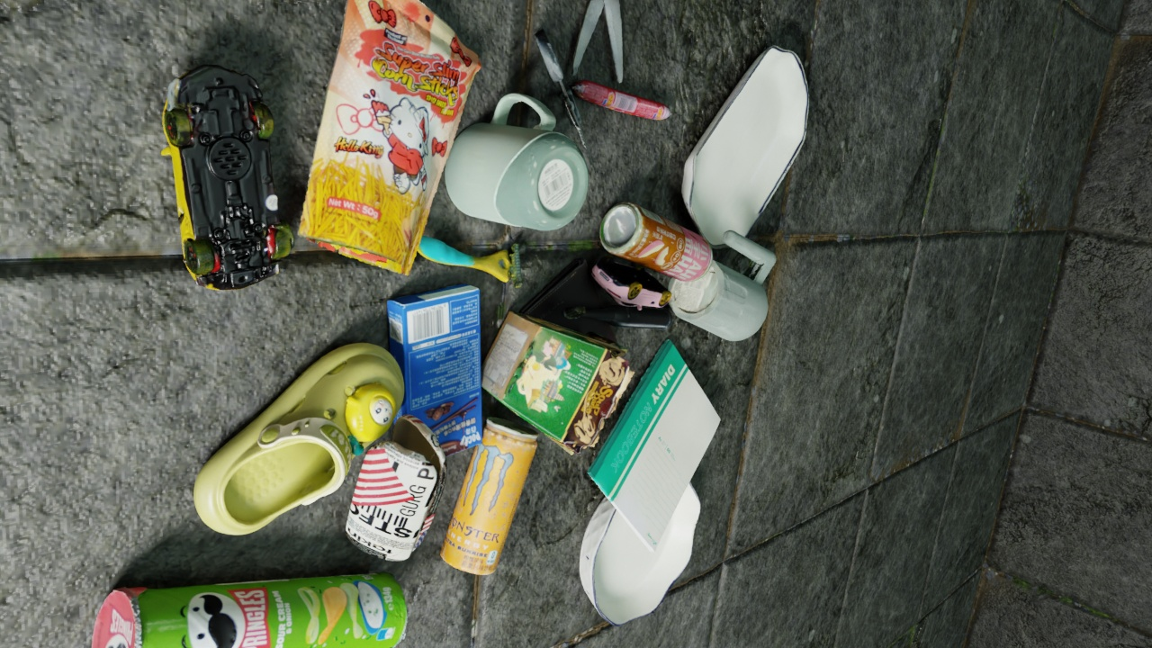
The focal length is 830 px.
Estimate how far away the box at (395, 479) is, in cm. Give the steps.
Edge pixels: (419, 419), (377, 556)
True span: about 12.1 cm
Span in pixels = sqrt((419 - 377)^2 + (556 - 419)^2) = 143 px
Distance = focal length * true span / span in pixels = 830 * 12.1 / 143 = 70.2 cm
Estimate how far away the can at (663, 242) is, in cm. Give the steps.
Edge pixels: (602, 218), (711, 262)
True span: about 13.0 cm
Span in pixels = sqrt((711 - 602)^2 + (262 - 218)^2) = 118 px
Distance = focal length * true span / span in pixels = 830 * 13.0 / 118 = 91.4 cm
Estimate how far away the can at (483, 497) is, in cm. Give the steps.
Edge pixels: (510, 423), (461, 571)
True span: about 15.4 cm
Span in pixels = sqrt((510 - 461)^2 + (571 - 423)^2) = 156 px
Distance = focal length * true span / span in pixels = 830 * 15.4 / 156 = 81.9 cm
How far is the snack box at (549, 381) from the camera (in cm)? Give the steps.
Edge pixels: (492, 345), (614, 410)
True span: about 13.4 cm
Span in pixels = sqrt((614 - 492)^2 + (410 - 345)^2) = 138 px
Distance = focal length * true span / span in pixels = 830 * 13.4 / 138 = 80.6 cm
